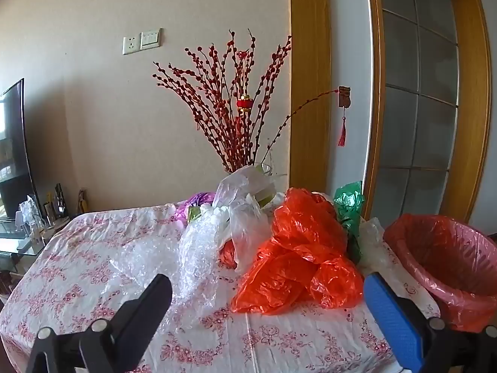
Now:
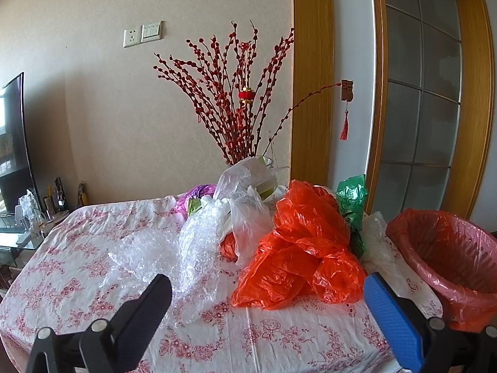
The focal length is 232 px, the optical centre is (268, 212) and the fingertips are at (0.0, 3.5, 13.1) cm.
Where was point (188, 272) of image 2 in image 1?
[187, 278]
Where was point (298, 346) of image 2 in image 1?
[296, 351]
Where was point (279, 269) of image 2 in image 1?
[278, 275]
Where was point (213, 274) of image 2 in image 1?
[211, 280]
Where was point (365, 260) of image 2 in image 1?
[362, 266]
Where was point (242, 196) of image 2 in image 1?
[241, 204]
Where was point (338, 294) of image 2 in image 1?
[335, 299]
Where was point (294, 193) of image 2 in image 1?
[292, 201]
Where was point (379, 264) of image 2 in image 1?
[376, 270]
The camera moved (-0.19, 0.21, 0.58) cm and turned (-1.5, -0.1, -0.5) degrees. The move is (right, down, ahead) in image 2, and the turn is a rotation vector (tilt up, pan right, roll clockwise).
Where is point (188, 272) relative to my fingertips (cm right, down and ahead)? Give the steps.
Same point in image 1: (187, 278)
Lens distortion: small
Without the rotation = (187, 278) rotated by (1.5, 0.1, 0.5) degrees = (187, 271)
Shift in x = 187 − 188 = -1 px, too small to triangulate
Estimated depth ≈ 27.8 cm
Right of the camera ≈ -10.4 cm
Down from the camera ≈ 7.7 cm
From the fingertips = (right, down, depth) − fingertips = (-10.4, 7.7, 27.8) − (0.0, 3.5, 13.1) = (-10.4, 4.2, 14.7) cm
Between the fingers? no
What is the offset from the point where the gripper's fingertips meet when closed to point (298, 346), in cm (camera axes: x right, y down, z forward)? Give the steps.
Same point in image 1: (296, 351)
Lens distortion: too large to triangulate
Estimated depth ≈ 20.4 cm
Right of the camera ≈ 3.0 cm
Down from the camera ≈ 13.6 cm
From the fingertips = (right, down, depth) − fingertips = (3.0, 13.6, 20.4) − (0.0, 3.5, 13.1) = (3.0, 10.1, 7.3) cm
Between the fingers? no
